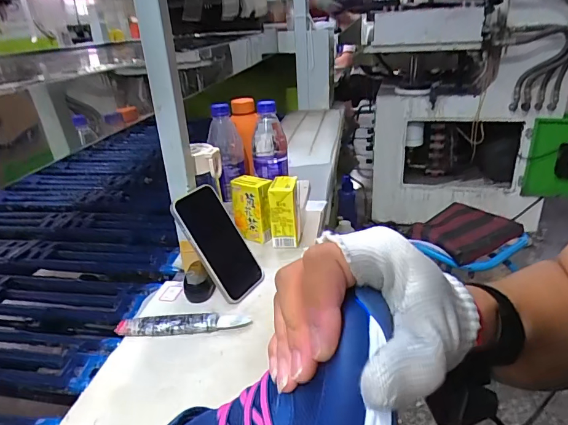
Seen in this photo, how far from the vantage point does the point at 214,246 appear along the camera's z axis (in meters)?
0.57

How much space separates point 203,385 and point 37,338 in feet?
1.17

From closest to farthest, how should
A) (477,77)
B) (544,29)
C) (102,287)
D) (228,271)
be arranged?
(228,271)
(102,287)
(544,29)
(477,77)

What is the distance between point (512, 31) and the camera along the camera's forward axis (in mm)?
1647

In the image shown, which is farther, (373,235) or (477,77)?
(477,77)

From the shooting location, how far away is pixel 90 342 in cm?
61.4

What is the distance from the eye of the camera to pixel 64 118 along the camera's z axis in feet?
1.87

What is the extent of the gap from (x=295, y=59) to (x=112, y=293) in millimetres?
1369

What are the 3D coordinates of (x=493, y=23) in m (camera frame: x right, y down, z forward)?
(0.826, -0.748, 1.632)

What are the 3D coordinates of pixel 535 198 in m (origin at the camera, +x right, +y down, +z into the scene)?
(1.156, -0.064, 1.905)

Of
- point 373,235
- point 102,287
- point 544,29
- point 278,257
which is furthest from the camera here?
point 544,29

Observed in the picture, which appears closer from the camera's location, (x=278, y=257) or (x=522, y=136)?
(x=278, y=257)

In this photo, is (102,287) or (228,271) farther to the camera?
(102,287)

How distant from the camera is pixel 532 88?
5.524 ft

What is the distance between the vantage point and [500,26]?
5.374 feet

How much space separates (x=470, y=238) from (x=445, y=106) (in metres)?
0.96

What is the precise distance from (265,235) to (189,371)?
0.29 meters

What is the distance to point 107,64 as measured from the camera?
5.596ft

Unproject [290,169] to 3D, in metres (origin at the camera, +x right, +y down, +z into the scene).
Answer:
(0.017, -0.111, 1.072)

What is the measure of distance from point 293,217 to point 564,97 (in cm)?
162.8

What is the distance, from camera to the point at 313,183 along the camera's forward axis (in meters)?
0.94

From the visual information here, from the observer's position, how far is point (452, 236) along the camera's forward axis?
1.10 meters

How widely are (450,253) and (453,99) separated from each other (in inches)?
40.99
